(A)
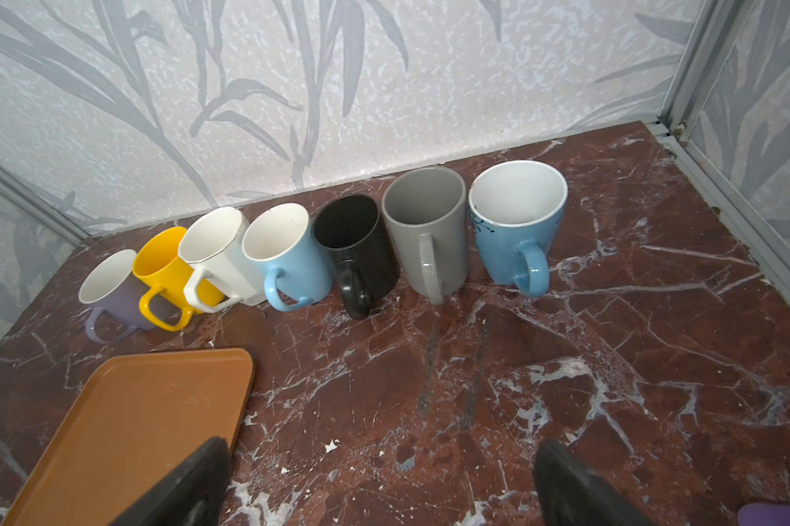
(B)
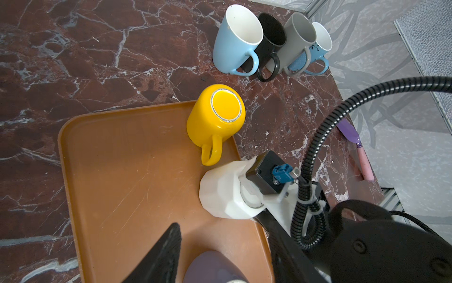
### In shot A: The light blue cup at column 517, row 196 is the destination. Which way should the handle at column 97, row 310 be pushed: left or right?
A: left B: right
B

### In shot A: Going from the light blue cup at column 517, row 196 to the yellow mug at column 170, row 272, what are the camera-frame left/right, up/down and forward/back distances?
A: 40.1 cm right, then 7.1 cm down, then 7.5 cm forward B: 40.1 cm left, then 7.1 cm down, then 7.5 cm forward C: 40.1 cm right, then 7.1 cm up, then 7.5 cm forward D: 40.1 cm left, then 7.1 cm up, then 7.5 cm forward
B

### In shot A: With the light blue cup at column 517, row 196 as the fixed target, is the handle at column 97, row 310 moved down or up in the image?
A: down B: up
B

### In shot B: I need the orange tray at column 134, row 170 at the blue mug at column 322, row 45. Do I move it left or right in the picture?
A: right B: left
A

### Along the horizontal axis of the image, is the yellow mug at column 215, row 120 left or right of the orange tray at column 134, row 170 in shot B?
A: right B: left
A

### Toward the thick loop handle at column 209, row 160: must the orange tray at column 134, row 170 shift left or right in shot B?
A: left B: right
B

